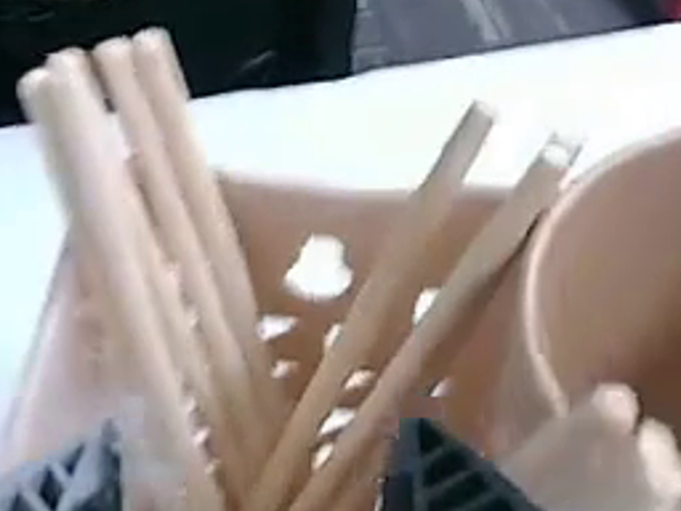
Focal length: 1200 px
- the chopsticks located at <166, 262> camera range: 0.202 m
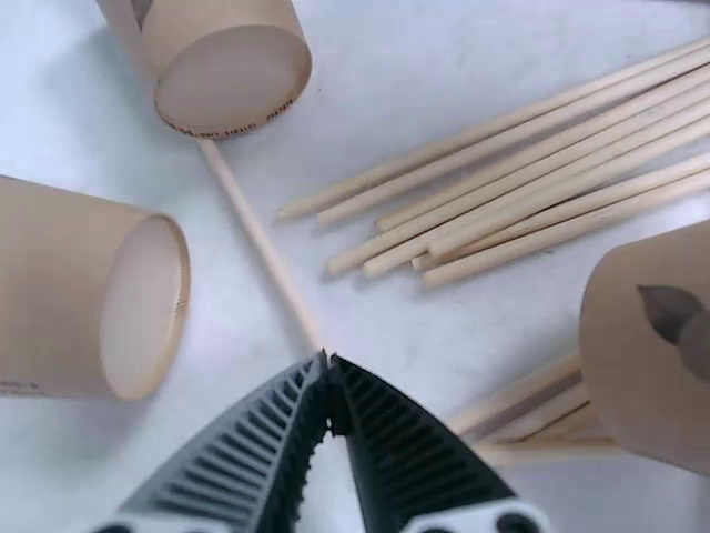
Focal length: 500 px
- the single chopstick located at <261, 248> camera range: 0.172 m
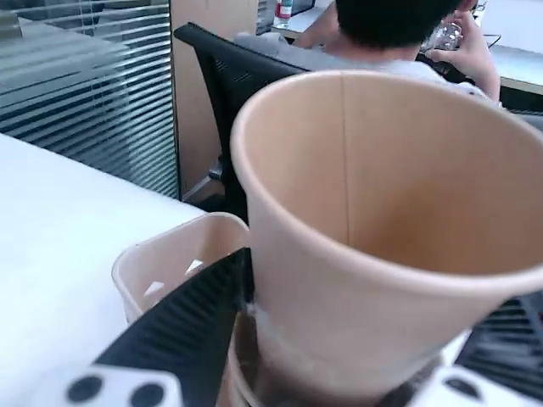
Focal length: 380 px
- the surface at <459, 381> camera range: 0.071 m
